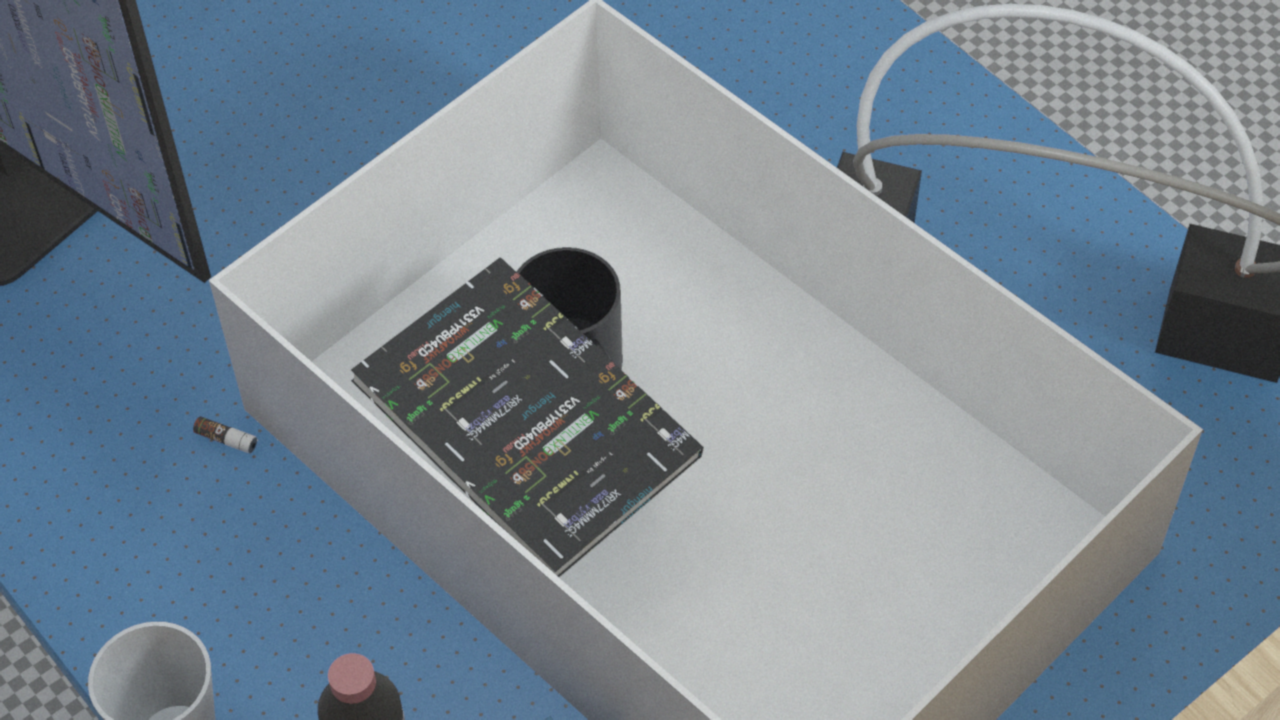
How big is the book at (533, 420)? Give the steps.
Real size ≈ 22.2 cm
Endpoints: (424, 314), (631, 516)
Size in pixels = sqrt((631 - 424)^2 + (516 - 314)^2) = 289 px
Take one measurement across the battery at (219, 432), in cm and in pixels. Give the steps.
Real size ≈ 5.3 cm
Endpoints: (194, 423), (255, 446)
Size in pixels = sqrt((255 - 194)^2 + (446 - 423)^2) = 65 px
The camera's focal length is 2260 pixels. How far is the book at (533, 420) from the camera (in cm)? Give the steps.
Distance = focal length * real size / size in pixels = 2260 * 22.2 / 289 = 173.6 cm
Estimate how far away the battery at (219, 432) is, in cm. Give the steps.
Distance = focal length * real size / size in pixels = 2260 * 5.3 / 65 = 184.3 cm
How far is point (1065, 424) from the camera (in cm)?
168.9
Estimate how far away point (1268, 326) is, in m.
1.747
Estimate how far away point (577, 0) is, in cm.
205.2
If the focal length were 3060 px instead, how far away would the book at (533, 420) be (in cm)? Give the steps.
Distance = focal length * real size / size in pixels = 3060 * 22.2 / 289 = 235.1 cm
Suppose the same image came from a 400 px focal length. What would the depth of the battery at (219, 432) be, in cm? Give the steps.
Distance = focal length * real size / size in pixels = 400 * 5.3 / 65 = 32.6 cm
